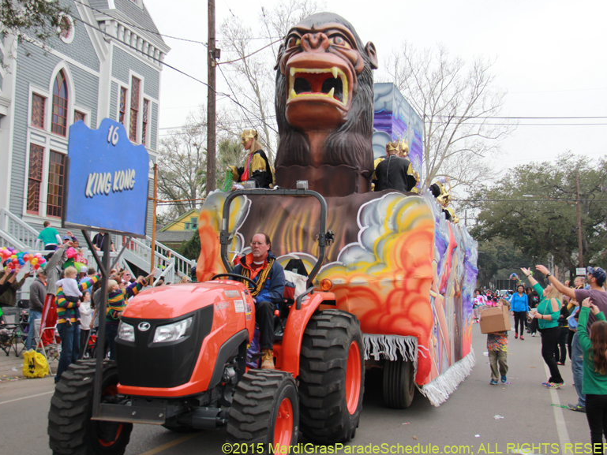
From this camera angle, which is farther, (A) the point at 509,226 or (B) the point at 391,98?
(A) the point at 509,226

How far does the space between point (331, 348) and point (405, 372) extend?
182cm

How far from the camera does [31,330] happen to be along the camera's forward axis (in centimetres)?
990

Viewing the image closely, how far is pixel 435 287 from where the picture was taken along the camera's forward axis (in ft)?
21.2

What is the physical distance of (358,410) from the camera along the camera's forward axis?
17.1 ft

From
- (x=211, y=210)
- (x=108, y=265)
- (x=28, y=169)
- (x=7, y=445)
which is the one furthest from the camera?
(x=28, y=169)

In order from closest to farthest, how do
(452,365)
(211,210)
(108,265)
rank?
(108,265)
(211,210)
(452,365)

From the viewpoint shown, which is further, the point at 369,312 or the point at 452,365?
the point at 452,365

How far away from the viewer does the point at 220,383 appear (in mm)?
4195

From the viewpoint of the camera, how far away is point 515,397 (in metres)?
7.72

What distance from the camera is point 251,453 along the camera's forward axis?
11.8 feet

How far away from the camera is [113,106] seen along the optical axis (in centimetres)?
1928

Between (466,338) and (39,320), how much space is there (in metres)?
7.58

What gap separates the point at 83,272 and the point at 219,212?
18.2 feet

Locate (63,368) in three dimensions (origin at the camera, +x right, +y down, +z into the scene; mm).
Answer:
(-3515, 2070, 7989)

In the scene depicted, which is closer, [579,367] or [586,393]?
[586,393]

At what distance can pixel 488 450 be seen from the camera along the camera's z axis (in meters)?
5.13

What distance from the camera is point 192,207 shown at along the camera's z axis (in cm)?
4783

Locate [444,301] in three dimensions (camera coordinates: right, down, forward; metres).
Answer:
(1.87, 0.98, 7.29)

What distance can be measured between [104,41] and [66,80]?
88.1 inches

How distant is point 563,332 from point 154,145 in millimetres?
16367

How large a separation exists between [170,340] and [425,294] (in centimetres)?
302

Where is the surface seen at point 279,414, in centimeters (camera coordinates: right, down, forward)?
(-18, 139, 407)
